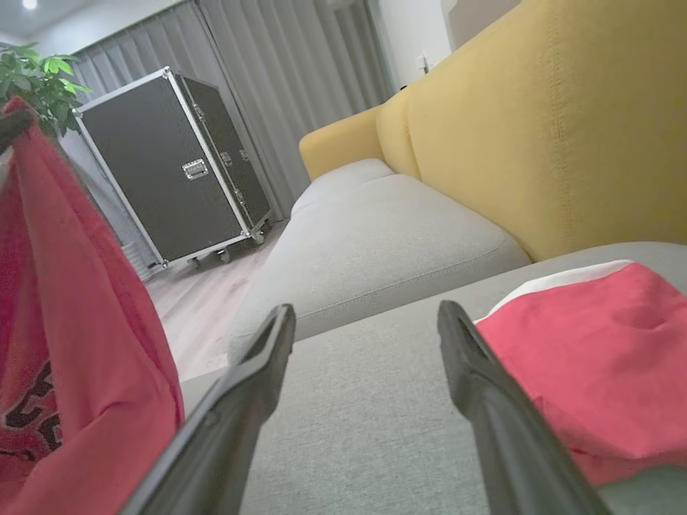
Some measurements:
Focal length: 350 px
**Question:** Report the depth value at the point at [539, 359].
**Answer:** roughly 20.7 centimeters

**Question:** how far the point at [205, 179] from the point at [287, 106]
**Answer:** roughly 130.1 centimeters

**Question:** i need the depth for the point at [287, 106]
**Answer:** roughly 339.0 centimeters

**Question:** Work out whether the point at [12, 66] or the point at [573, 189] is the more distant one.
**Answer:** the point at [12, 66]

**Question:** Roughly how much farther back than the point at [361, 350] is the point at [205, 179]?
**Answer:** roughly 216.0 centimeters

